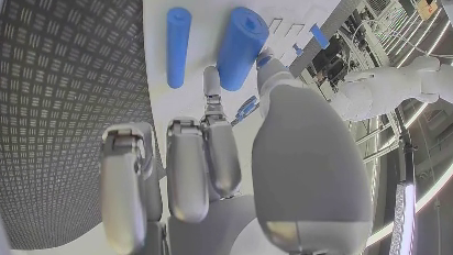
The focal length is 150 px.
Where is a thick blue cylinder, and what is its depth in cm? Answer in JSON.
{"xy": [179, 19], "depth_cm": 7.0}
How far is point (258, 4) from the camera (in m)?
0.122
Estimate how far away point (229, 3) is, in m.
0.101
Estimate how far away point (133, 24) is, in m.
0.066
